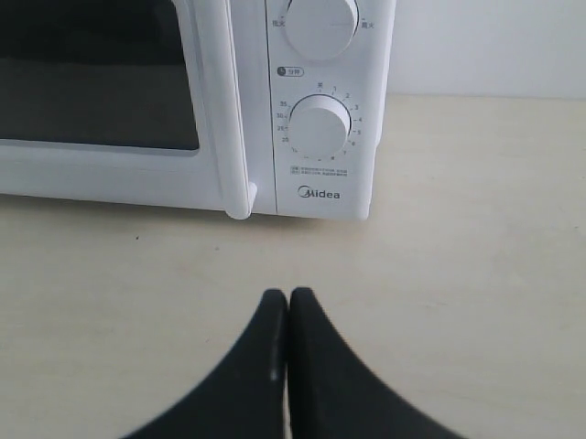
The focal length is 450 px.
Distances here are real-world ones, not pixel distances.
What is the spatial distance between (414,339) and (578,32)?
1.640ft

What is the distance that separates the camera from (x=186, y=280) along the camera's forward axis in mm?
369

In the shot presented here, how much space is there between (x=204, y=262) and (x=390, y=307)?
15.8 centimetres

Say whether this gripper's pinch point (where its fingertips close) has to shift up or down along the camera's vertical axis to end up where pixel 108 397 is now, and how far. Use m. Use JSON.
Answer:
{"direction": "down", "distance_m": 0.093}

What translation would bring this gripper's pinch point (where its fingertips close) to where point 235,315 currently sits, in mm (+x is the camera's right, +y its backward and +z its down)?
(-41, -218, 55)

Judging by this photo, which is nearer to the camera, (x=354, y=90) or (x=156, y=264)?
(x=354, y=90)

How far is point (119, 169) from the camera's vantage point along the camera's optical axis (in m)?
0.394

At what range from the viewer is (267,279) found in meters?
0.368

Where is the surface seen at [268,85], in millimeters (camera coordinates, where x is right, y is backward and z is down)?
(-16, -326, -83)

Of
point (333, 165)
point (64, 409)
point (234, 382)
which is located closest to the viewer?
point (234, 382)

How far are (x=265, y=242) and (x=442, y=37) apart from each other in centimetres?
40.6

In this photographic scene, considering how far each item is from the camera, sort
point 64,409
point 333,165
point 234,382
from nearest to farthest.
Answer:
point 234,382, point 64,409, point 333,165

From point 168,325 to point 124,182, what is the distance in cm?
13.9

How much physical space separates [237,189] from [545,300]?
24.9 centimetres

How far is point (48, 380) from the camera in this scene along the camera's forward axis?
0.299m

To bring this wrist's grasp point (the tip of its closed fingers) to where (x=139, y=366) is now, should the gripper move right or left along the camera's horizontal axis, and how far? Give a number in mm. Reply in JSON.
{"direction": "left", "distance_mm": 101}

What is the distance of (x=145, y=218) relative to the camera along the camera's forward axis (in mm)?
437

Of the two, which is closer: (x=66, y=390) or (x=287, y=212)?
(x=66, y=390)

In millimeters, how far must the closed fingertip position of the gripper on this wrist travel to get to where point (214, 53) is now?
215

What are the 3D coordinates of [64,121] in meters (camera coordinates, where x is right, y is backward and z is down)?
(-0.191, -0.384, -0.067)

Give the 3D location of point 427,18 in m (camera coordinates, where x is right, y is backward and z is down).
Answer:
(0.181, -0.606, -0.242)

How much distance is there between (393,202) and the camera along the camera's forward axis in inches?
17.70

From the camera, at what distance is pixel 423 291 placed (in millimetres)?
354

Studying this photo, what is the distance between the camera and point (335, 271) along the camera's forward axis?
14.72 inches

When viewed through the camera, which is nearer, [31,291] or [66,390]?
[66,390]

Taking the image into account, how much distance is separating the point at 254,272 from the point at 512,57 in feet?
1.584

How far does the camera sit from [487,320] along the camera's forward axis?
1.082 ft
